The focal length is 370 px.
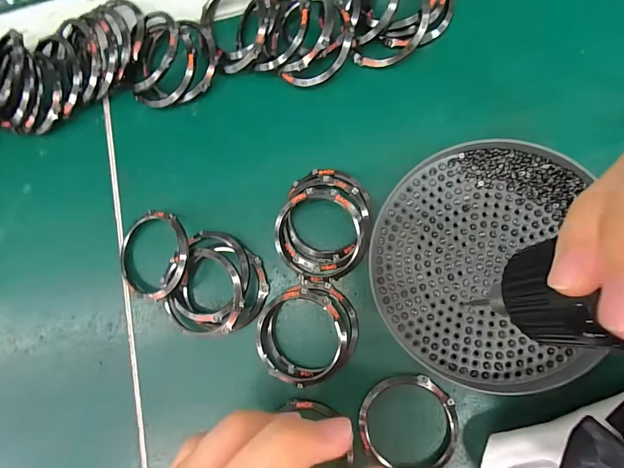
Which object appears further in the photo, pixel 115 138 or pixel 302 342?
pixel 115 138

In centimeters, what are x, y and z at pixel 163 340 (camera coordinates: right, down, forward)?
(-8.4, 6.0, 20.9)

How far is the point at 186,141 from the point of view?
21.3 centimetres

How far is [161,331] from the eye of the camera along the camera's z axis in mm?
208

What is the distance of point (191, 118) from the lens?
21.4 centimetres

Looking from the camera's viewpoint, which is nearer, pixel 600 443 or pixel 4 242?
pixel 600 443

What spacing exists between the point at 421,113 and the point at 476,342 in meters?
0.122

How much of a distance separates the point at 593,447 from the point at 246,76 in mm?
230

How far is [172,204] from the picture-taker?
207 mm

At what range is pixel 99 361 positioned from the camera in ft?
0.673

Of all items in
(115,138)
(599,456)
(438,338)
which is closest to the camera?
(599,456)

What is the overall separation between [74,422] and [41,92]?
0.612 feet

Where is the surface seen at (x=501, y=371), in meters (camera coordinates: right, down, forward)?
(0.089, 0.065, 0.170)

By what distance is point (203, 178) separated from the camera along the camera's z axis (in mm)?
209

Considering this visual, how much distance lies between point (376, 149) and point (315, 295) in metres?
0.087

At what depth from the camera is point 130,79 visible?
0.700ft

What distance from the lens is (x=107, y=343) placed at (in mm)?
207

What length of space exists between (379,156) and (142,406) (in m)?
0.189

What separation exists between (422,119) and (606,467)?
16.4 cm

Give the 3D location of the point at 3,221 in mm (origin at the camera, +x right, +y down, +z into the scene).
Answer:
(-184, -8, 223)

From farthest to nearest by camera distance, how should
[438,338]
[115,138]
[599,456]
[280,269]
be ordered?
[115,138] → [280,269] → [438,338] → [599,456]

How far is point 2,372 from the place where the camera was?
21.5 centimetres

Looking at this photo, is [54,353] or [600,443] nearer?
[600,443]
